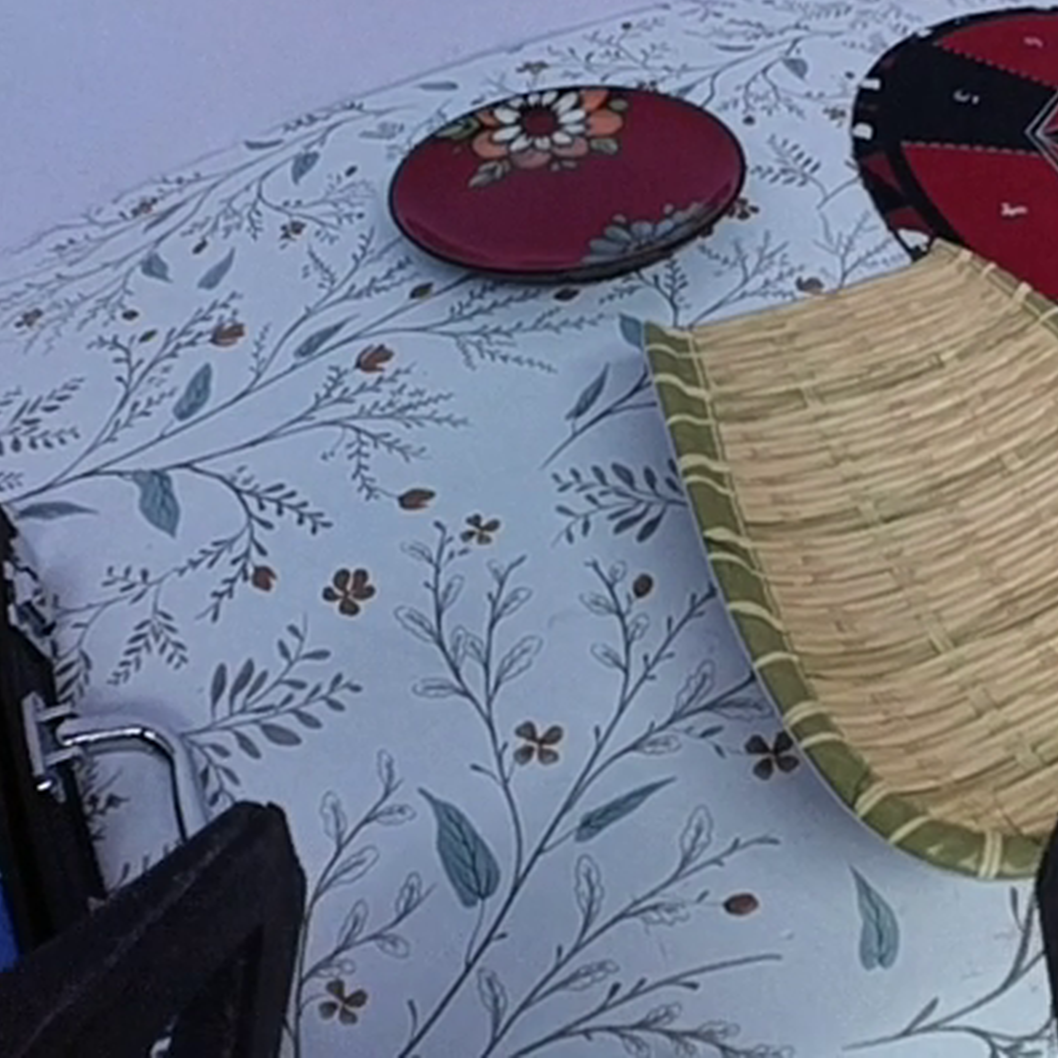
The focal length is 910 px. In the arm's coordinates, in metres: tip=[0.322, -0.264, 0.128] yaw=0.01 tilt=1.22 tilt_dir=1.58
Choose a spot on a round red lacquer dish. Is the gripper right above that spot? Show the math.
Round red lacquer dish: at (559, 183)
Where the gripper would land: (676, 1000)
Error right in the image: about -0.052 m
Error up in the image: about 0.327 m
Image right, in the arm's axes = (cos(yaw), sin(yaw)) = (cos(0.01), sin(0.01)) = (1.000, 0.010)
Image up, in the arm's axes = (-sin(yaw), cos(yaw)) = (-0.010, 1.000)
Move = error right * image right + error up * image up = -0.052 * (1.000, 0.010) + 0.327 * (-0.010, 1.000) = (-0.055, 0.326) m
Target = tip + move = (0.322, -0.264) + (-0.055, 0.326) = (0.267, 0.062) m
Length of the move = sqrt((-0.055)^2 + 0.326^2) = 0.331 m
Lined up (within 0.02 m)? 0.331 >= 0.02, so no
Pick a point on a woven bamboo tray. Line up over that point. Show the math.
Woven bamboo tray: at (1016, 591)
Where the gripper would land: (676, 1000)
Error right in the image: about 0.100 m
Error up in the image: about 0.108 m
Image right, in the arm's axes = (cos(yaw), sin(yaw)) = (cos(0.01), sin(0.01)) = (1.000, 0.010)
Image up, in the arm's axes = (-sin(yaw), cos(yaw)) = (-0.010, 1.000)
Move = error right * image right + error up * image up = 0.100 * (1.000, 0.010) + 0.108 * (-0.010, 1.000) = (0.099, 0.109) m
Target = tip + move = (0.322, -0.264) + (0.099, 0.109) = (0.421, -0.155) m
Length of the move = sqrt(0.099^2 + 0.109^2) = 0.147 m
Already lined up (within 0.02 m)? 0.147 >= 0.02, so no
